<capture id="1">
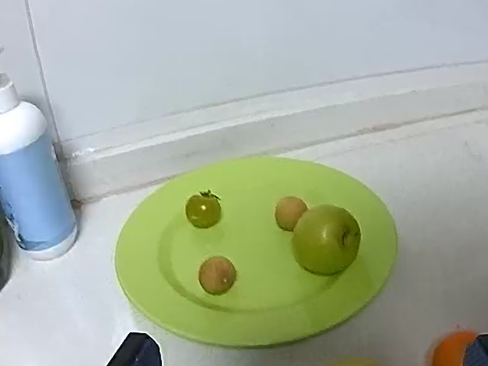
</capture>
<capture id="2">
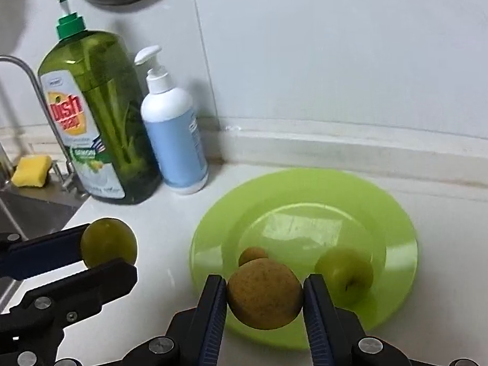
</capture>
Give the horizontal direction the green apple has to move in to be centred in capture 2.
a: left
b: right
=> a: left
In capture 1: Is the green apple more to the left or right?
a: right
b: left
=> a: right
